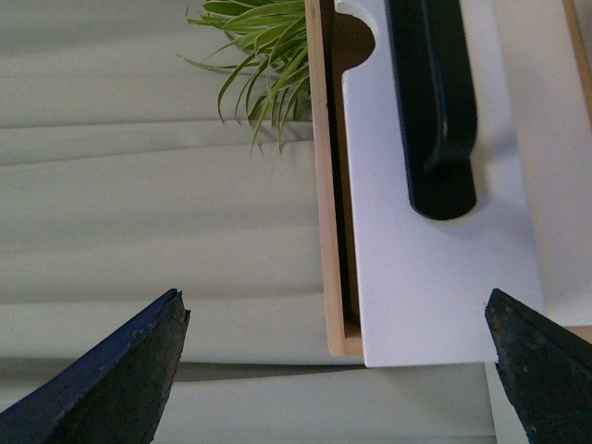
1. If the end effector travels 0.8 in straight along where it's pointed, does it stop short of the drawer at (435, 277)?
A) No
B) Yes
B
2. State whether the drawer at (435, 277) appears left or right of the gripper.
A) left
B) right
B
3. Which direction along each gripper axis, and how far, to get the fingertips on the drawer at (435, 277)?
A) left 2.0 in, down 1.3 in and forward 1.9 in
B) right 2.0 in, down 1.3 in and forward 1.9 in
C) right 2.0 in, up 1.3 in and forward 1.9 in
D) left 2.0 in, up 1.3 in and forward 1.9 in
B
